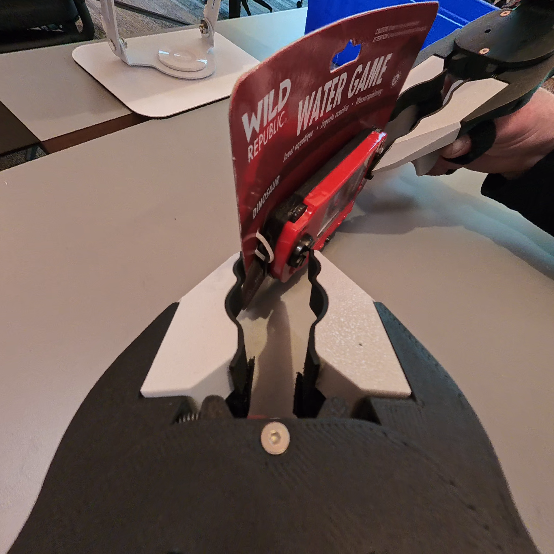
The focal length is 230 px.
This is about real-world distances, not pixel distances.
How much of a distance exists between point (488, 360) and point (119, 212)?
34.8cm

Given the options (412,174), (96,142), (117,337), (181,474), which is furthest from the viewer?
(412,174)

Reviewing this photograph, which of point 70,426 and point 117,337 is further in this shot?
point 117,337

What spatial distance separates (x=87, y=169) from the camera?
0.217m

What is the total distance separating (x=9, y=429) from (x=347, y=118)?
26.4cm

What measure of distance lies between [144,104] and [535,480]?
494mm

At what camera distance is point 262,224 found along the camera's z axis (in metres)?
0.122

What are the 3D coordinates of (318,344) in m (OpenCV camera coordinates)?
(0.013, 0.022, 0.075)

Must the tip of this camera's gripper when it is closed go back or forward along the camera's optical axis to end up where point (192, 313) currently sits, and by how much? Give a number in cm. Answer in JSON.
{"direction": "back", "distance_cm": 6.5}

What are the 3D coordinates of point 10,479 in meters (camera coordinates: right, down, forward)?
(-0.138, 0.105, 0.120)

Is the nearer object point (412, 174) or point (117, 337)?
point (117, 337)

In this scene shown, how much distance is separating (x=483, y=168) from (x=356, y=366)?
30.3 centimetres

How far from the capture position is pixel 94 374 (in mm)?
147

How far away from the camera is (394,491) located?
1.66 inches

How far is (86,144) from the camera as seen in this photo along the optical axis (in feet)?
0.754

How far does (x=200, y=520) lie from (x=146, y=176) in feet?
0.853

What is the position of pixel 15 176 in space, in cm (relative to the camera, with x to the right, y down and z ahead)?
(-22.5, -8.6, 20.0)

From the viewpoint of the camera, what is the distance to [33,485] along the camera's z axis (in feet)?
0.396

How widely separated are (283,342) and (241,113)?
0.486 ft

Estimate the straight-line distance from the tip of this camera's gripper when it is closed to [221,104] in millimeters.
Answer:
269

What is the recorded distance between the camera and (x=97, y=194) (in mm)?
207

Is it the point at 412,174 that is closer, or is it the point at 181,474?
the point at 181,474

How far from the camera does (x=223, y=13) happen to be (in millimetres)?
2255

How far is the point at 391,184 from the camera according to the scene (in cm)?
29.3

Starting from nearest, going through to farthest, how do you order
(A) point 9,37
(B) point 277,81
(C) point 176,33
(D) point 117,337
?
1. (B) point 277,81
2. (D) point 117,337
3. (C) point 176,33
4. (A) point 9,37

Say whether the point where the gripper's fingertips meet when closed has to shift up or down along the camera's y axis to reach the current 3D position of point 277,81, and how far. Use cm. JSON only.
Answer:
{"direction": "up", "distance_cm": 5.0}

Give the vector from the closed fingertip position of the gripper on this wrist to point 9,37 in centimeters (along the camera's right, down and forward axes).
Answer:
(-92.5, -81.2, 65.1)
